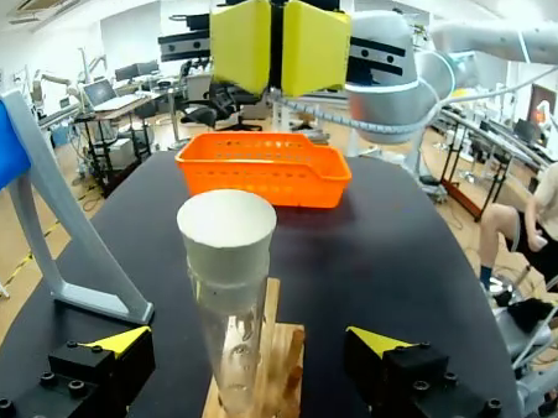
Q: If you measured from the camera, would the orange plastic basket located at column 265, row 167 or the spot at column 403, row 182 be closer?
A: orange plastic basket located at column 265, row 167
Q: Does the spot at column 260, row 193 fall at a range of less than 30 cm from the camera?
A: no
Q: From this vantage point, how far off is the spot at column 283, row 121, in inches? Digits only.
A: 68.7
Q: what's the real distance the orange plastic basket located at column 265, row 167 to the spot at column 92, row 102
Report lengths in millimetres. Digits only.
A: 1978
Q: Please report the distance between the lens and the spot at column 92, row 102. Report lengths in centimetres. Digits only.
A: 154.6
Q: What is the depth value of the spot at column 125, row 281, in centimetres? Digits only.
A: 22.6
